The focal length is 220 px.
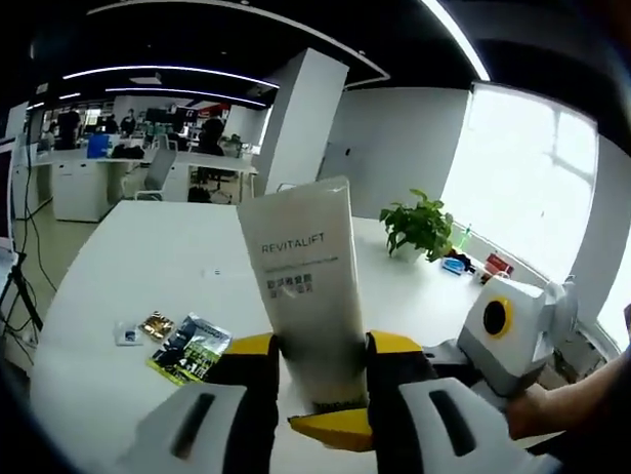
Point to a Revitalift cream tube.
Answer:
(302, 277)

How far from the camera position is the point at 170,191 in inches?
73.25

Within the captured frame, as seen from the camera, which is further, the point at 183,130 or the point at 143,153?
the point at 183,130

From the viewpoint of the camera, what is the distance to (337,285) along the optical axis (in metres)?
0.094

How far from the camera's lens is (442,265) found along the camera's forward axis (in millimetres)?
1093

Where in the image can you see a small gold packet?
(154, 325)

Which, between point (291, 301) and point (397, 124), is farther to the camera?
point (397, 124)

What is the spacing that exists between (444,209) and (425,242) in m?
1.743

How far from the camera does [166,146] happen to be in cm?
245.6

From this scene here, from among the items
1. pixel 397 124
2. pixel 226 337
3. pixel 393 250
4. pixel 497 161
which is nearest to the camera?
pixel 226 337

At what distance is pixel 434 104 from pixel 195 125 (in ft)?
15.531

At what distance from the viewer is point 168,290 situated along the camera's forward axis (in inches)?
16.53

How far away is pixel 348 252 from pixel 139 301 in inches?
19.77

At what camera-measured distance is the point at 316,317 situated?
9.3 centimetres

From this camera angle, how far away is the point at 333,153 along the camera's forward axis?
369.0cm

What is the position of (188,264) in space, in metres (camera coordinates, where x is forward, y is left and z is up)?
(0.538, 0.361, -0.078)

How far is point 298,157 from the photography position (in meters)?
2.845

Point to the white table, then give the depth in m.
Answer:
(139,267), 0.441 m

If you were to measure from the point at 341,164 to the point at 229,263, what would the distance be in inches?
128.82

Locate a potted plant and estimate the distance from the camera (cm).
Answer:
(417, 221), 88.8 cm

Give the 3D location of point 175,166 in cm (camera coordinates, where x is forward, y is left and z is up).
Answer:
(178.8, 143.1, 71.1)
